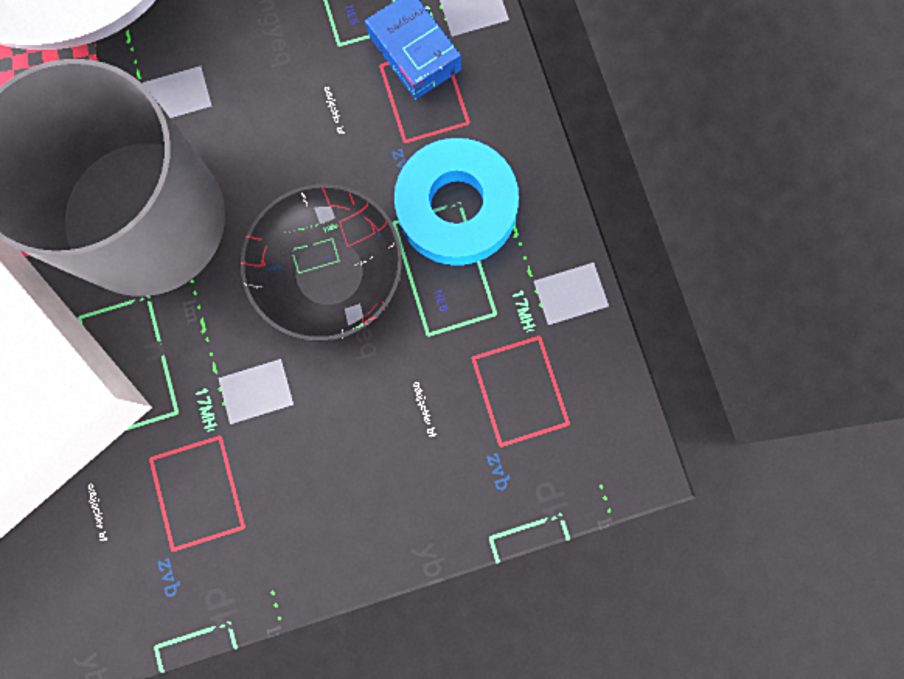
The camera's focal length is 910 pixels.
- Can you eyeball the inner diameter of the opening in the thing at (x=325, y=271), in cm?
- Around 8.5 centimetres.
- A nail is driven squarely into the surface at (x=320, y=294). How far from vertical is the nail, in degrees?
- Around 1°.
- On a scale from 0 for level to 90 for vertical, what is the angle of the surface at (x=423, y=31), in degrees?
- Around 0°.
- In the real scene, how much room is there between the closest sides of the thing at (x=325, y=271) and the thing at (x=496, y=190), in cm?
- Around 0.6 centimetres.
